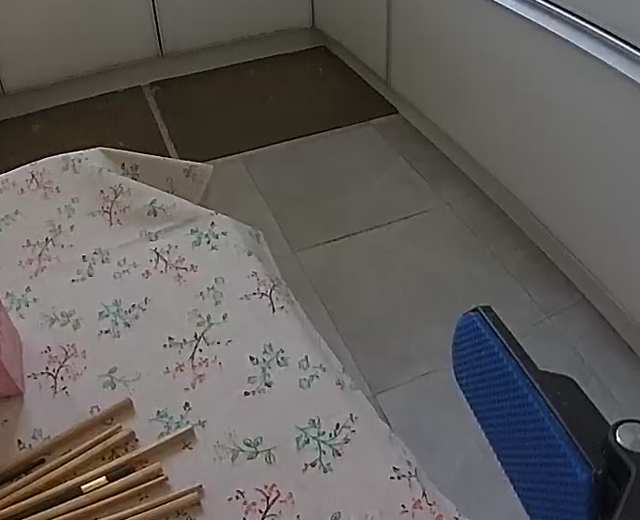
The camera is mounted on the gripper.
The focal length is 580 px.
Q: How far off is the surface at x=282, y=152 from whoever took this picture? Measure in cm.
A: 115.6 cm
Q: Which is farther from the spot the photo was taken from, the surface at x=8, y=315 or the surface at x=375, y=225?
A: the surface at x=375, y=225
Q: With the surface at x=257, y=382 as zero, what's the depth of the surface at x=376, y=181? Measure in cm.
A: 62.4 cm
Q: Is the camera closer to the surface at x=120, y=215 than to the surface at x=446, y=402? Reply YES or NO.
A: YES
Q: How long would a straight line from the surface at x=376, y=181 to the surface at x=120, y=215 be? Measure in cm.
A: 58.7 cm
